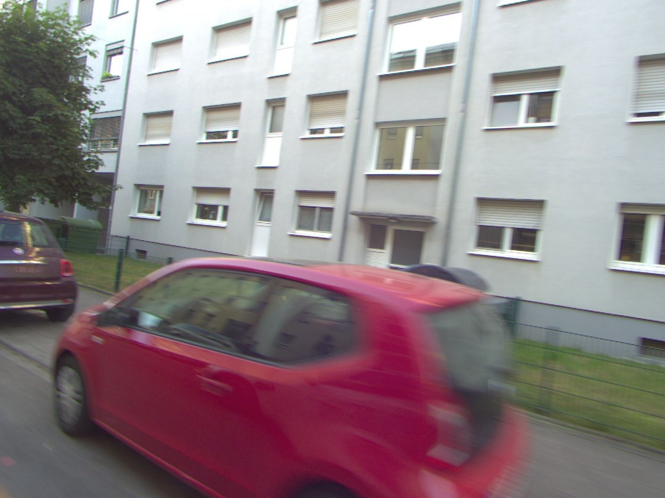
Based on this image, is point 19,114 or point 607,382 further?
point 19,114

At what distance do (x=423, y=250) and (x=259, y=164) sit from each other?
6.29 m

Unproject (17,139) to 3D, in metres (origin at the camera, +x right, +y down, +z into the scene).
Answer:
(-8.50, -2.85, 11.27)

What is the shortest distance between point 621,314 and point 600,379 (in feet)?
9.12

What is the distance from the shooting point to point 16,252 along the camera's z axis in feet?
17.8

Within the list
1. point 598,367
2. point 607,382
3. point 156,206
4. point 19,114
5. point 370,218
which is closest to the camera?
point 607,382

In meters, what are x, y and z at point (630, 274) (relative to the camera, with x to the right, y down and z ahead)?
(5.82, 0.49, 7.91)

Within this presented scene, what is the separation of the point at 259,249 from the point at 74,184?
18.9 feet

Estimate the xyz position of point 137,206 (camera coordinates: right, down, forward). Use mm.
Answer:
(-8007, -1704, 17049)

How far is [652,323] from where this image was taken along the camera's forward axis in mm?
7686

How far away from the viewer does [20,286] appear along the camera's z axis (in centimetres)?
530

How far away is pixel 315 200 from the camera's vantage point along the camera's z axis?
12.3m

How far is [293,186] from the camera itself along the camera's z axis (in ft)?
40.9

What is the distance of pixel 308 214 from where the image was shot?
12554 millimetres

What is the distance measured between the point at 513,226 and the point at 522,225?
18 centimetres

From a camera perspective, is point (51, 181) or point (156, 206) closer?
point (51, 181)

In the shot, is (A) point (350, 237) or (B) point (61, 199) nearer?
(A) point (350, 237)

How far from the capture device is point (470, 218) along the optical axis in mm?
9634

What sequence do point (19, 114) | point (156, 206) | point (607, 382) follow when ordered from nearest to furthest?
point (607, 382)
point (19, 114)
point (156, 206)

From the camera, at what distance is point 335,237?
37.9ft

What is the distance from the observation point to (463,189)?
9.74 m

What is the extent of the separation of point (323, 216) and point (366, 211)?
1.56m

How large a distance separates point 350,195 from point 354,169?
0.69 metres
